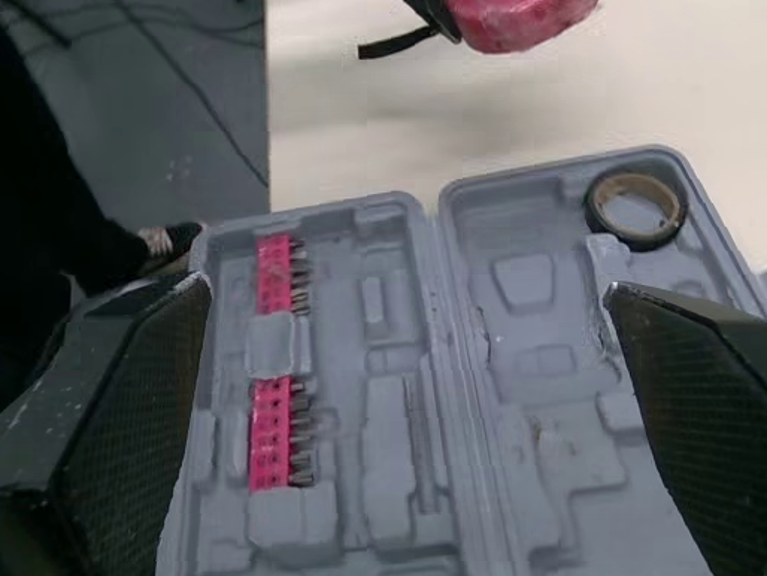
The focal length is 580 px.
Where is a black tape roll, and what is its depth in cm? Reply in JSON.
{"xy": [651, 182], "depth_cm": 27.6}
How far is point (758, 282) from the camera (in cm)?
23.2
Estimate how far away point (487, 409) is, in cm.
22.6
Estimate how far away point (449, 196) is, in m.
0.288
